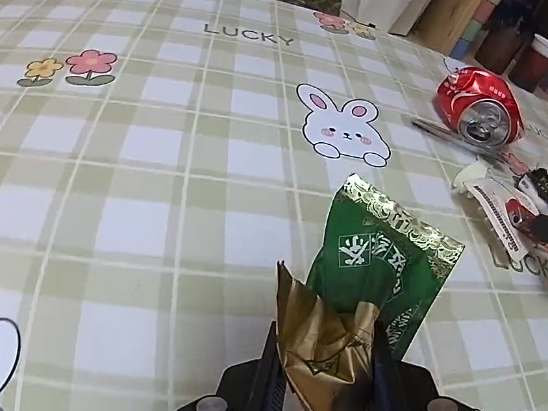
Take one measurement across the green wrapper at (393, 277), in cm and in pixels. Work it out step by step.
Physical size ≈ 4.7 cm
Edge pixels: (324, 232), (432, 303)
Size in the image = √((432 − 324)² + (303 − 232)²) = 129 px
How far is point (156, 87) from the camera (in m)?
0.256
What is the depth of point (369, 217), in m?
0.142
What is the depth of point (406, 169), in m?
0.299
